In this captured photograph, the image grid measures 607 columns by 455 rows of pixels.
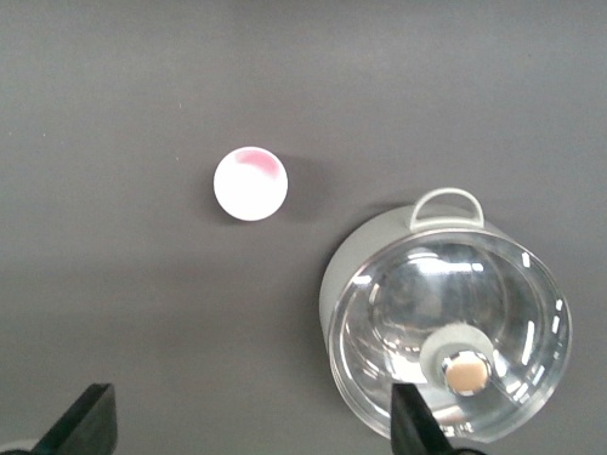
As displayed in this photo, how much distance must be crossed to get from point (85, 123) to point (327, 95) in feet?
0.93

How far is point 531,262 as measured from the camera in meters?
0.48

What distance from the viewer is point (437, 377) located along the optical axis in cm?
43.8

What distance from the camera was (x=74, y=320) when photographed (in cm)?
58.8

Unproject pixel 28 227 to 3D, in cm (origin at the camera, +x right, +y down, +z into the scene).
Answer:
(-34.2, 0.0, 56.1)

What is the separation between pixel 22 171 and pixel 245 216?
287 mm

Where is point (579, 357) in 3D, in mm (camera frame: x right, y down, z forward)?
(355, 168, 621)

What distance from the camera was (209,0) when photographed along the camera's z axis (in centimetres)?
51.7

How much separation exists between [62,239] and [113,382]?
202 millimetres

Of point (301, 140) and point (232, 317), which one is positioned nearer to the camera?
point (301, 140)

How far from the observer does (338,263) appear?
0.53 meters

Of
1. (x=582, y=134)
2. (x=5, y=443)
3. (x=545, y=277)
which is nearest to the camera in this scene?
(x=545, y=277)

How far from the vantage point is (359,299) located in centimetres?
52.0

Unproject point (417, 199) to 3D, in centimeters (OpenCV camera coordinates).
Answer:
(13.5, -3.3, 57.1)

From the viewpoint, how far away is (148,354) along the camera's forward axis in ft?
1.97

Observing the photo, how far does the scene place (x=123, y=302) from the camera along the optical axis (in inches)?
23.05

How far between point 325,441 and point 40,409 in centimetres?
39.2

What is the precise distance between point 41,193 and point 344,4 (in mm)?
419

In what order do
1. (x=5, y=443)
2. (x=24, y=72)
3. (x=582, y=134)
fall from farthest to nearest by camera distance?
(x=5, y=443) > (x=582, y=134) > (x=24, y=72)

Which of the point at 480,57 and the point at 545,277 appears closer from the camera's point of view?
the point at 545,277

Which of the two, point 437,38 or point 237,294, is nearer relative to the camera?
point 437,38

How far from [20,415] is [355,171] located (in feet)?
1.82

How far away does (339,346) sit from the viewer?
488 millimetres
